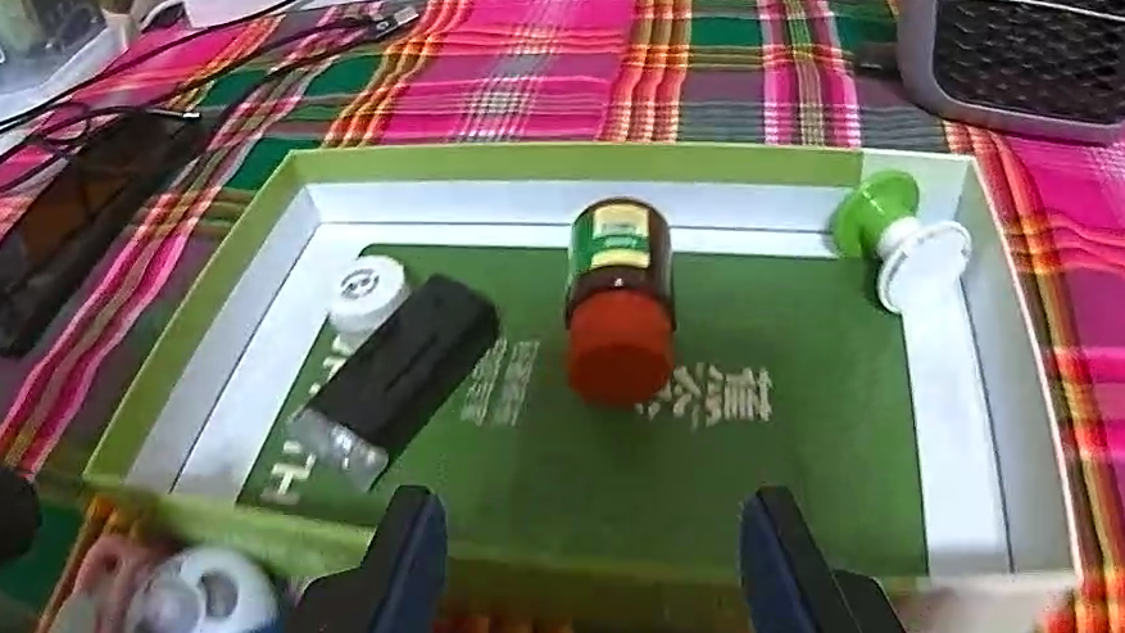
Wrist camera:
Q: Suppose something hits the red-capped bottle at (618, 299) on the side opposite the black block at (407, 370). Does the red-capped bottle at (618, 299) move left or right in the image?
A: Left
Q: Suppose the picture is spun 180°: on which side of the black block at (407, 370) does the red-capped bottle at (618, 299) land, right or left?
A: Left
